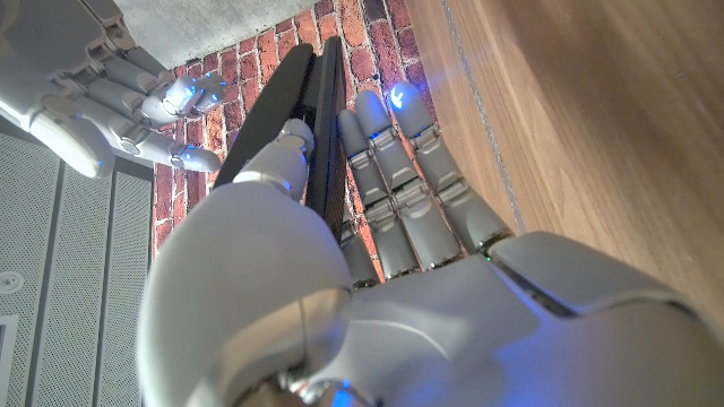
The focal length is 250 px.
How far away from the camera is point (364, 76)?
2.244 ft

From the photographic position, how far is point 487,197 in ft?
1.227

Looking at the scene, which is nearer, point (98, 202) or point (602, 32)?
point (602, 32)

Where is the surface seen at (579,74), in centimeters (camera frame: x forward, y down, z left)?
(15.2, -7.6, -13.5)

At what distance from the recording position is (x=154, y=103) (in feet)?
0.631

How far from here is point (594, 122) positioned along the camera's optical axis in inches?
5.85

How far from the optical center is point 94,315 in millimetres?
1088

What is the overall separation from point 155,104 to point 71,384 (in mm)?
1409

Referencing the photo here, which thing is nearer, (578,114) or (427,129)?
(427,129)

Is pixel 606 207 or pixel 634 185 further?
pixel 606 207

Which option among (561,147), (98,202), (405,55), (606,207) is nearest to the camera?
(606,207)

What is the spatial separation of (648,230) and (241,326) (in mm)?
192

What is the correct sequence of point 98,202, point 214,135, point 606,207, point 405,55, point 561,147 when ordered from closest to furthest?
point 606,207 → point 561,147 → point 405,55 → point 214,135 → point 98,202

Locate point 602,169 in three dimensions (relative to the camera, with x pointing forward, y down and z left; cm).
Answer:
(15.1, -2.3, -14.7)

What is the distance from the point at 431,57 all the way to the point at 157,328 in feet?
1.963

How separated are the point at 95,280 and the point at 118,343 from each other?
0.276 m

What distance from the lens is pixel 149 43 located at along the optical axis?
83.1 cm

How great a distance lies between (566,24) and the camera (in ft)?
0.505

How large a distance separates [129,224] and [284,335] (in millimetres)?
1741

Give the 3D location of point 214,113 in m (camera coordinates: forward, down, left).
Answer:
(0.795, -0.281, 0.448)

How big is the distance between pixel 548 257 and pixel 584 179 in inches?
5.84

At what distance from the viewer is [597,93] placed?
5.59 inches

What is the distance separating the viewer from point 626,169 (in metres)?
0.135
